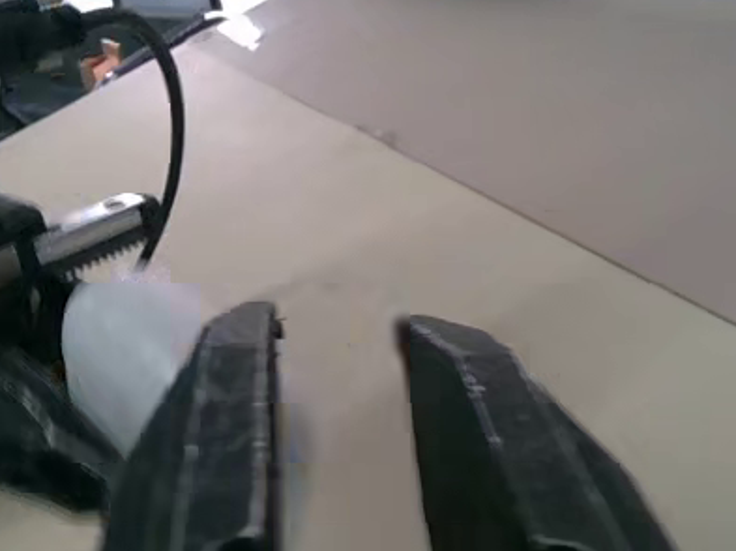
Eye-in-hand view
What distance is the point at (600, 471) from the camera at?
Options: 14.8 cm | 6.8 cm | 3.2 cm | 32.1 cm
6.8 cm
How far away does the point at (386, 177) sit from the point where this was shot?
Options: 14.6 cm | 24.6 cm | 41.3 cm | 8.7 cm
41.3 cm
Can you tell me which is farther away, the point at (411, 342) or the point at (23, 4)?
Options: the point at (23, 4) | the point at (411, 342)
the point at (23, 4)
How far is the point at (712, 368) from me, looking through this camera?
Options: 26.2 cm | 14.2 cm
26.2 cm
What's the depth of the point at (51, 55) in this frame?
Options: 9.7 cm | 17.7 cm
17.7 cm
